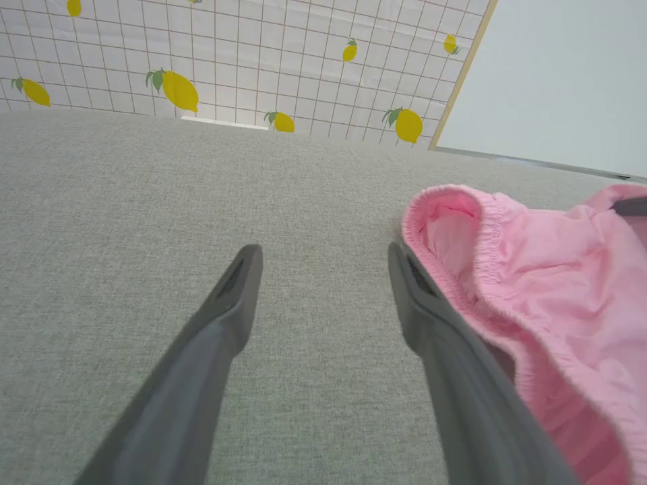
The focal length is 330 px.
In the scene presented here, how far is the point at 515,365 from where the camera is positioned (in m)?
0.17

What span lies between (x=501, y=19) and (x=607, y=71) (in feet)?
1.43

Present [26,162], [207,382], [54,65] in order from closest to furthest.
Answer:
[207,382] < [26,162] < [54,65]

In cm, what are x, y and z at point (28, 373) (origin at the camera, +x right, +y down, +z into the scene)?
(-12.8, 5.7, 13.5)

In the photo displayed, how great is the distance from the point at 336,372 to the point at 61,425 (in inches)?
4.59

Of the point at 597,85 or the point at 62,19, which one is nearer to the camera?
the point at 62,19

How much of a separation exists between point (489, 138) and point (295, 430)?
1232 millimetres

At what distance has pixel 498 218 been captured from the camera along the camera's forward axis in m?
0.20

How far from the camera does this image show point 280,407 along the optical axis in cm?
14.7

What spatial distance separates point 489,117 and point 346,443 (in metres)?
1.19

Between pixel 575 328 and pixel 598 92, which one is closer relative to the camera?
pixel 575 328

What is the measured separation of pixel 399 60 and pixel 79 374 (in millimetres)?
851

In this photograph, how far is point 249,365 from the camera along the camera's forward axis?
15.7 cm

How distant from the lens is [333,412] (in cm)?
15.0

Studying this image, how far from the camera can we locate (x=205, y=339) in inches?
2.91

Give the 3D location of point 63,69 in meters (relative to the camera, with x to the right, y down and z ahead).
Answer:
(-0.597, -0.399, 0.703)

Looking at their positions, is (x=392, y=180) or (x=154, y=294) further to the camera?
(x=392, y=180)

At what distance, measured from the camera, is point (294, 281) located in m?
0.20

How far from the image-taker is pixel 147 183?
0.796 feet

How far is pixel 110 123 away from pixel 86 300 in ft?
0.75

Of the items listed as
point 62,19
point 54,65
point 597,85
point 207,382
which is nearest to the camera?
point 207,382

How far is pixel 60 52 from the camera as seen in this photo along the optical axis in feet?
2.23

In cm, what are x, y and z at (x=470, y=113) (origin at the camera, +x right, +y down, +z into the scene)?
(47.4, -41.9, 106.5)
